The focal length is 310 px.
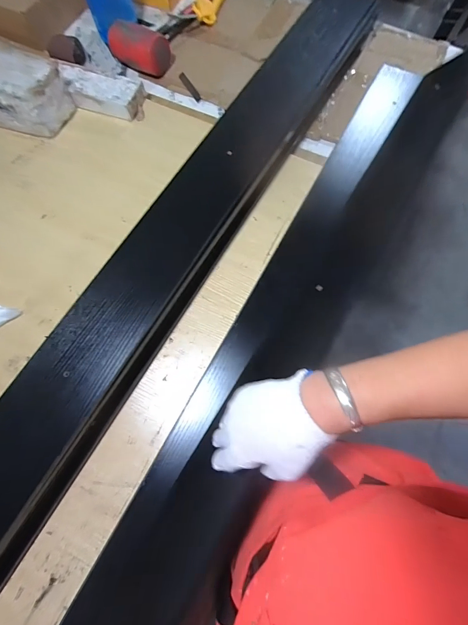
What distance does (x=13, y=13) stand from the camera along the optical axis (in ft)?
2.46

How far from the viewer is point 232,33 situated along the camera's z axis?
0.76 m

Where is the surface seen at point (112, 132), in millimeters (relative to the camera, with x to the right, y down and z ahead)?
(-262, -387, 663)

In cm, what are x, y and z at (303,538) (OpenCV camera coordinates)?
(5.3, 17.4, 23.7)

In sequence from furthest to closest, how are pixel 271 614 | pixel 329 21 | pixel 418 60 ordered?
pixel 418 60
pixel 329 21
pixel 271 614

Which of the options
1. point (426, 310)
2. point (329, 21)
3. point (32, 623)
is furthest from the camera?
point (426, 310)

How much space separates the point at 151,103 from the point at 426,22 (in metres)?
1.33

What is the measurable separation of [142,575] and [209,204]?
1.733 feet

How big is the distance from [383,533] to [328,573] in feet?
0.14

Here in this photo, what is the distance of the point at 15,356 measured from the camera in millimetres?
517

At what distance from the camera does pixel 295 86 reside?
60.2 centimetres

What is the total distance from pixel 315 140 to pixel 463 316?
123.7 cm

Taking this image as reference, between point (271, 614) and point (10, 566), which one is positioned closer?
point (271, 614)

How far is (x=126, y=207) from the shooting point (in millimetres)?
615

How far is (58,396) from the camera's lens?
424mm

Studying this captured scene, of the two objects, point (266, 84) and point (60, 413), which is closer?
point (60, 413)

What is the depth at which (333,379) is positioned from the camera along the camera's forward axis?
277 millimetres

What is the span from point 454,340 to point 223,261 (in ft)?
1.24

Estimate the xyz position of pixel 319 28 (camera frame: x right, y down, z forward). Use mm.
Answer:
(179, -590, 641)

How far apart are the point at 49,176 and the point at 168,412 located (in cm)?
54.5

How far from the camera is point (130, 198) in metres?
0.62

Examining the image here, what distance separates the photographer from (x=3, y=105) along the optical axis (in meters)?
0.60

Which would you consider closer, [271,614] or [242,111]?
[271,614]
